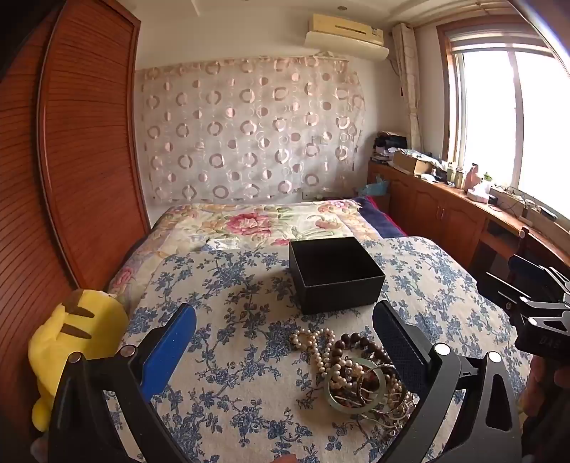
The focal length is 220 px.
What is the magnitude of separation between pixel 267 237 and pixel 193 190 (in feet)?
4.43

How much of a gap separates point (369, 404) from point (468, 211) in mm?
1457

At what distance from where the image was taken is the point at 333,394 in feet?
0.64

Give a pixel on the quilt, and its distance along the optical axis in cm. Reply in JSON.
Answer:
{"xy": [232, 374], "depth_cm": 22.7}

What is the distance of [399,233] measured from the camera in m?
1.16

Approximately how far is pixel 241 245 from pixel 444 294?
0.90 m

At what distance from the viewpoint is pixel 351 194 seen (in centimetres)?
229.6

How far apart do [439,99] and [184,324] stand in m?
2.43

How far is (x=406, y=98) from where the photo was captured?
63.85 inches

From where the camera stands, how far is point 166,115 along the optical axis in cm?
164.8

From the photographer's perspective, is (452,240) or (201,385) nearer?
(201,385)

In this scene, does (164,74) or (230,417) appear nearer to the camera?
(230,417)

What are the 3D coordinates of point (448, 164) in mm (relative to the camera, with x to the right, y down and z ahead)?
(1473, -706, 1471)

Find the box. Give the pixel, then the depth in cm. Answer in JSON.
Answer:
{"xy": [335, 274], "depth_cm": 38.7}

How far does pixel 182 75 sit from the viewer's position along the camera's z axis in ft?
4.87

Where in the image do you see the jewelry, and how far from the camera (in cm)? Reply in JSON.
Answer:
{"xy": [360, 374], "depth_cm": 20.4}

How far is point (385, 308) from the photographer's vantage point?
0.295 ft

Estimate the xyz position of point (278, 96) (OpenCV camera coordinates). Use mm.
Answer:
(-63, -1396, 1765)

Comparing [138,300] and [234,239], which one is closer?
[138,300]

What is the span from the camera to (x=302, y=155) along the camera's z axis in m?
2.10
